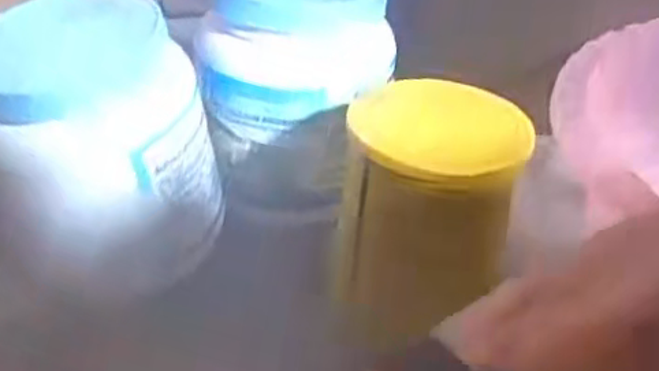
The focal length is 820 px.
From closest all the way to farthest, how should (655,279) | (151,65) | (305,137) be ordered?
1. (655,279)
2. (151,65)
3. (305,137)

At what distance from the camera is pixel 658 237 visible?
296mm

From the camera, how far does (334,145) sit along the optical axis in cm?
55.0

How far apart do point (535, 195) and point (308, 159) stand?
0.635 feet

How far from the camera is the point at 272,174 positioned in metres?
0.563

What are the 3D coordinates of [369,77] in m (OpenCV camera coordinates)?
(0.033, -0.090, 0.685)

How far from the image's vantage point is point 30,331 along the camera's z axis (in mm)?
564

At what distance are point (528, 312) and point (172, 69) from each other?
296 mm

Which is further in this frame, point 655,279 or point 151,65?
point 151,65

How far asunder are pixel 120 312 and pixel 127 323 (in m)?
0.010

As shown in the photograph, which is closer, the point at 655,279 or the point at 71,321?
the point at 655,279

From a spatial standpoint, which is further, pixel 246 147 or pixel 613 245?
pixel 246 147

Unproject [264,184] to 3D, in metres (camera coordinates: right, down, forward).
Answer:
(-0.045, -0.001, 0.568)

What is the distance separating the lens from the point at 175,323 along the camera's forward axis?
576 millimetres

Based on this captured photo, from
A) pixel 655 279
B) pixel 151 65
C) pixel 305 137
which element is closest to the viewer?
pixel 655 279

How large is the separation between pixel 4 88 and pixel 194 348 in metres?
0.236

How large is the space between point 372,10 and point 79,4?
0.221 meters

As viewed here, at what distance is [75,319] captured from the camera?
0.564 meters

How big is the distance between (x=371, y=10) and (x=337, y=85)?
3.88 inches

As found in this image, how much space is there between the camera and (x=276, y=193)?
57.2 centimetres

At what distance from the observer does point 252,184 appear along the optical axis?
56.8 centimetres

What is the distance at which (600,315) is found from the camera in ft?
0.944

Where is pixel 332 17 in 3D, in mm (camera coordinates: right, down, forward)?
(2, -126, 616)
